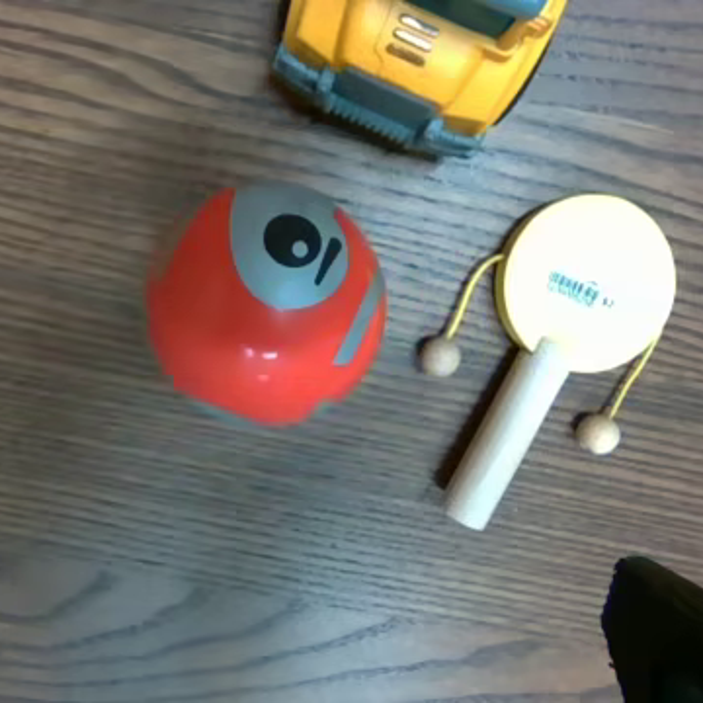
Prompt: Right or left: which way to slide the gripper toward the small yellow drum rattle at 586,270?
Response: For the small yellow drum rattle at 586,270, it's right.

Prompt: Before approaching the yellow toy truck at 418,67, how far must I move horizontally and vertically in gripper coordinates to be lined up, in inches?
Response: In the gripper frame, pointing the fingers straight at the yellow toy truck at 418,67 calls for a shift of 1.0 in right and 2.7 in up.

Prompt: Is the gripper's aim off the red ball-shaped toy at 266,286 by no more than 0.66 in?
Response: nope

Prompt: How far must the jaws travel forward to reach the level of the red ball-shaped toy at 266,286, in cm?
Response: 5.0 cm from the fingertips.

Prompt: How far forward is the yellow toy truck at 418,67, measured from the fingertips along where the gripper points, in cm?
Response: I'd say 7.9 cm.

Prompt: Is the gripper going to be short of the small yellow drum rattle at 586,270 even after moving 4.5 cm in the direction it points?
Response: yep

